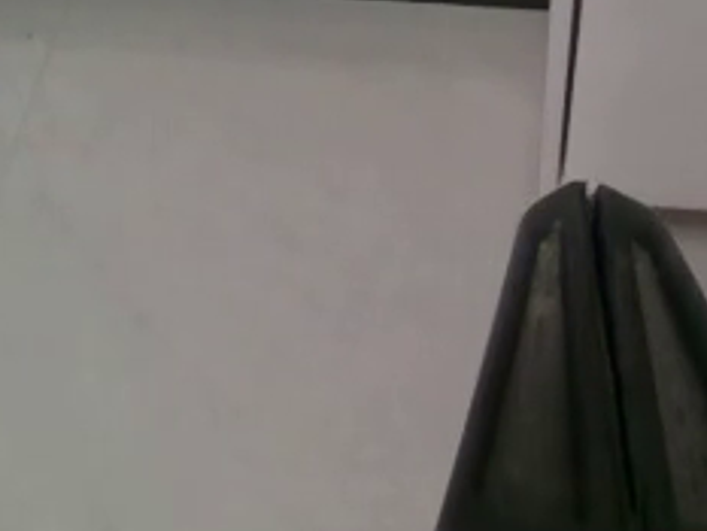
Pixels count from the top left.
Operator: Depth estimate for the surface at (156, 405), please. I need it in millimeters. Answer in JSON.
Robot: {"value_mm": 680}
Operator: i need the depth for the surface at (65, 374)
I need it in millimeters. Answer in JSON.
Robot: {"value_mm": 698}
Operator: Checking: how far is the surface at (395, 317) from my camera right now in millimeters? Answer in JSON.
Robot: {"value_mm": 692}
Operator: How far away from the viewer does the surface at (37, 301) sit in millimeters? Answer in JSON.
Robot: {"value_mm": 727}
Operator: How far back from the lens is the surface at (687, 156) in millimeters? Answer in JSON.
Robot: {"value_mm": 506}
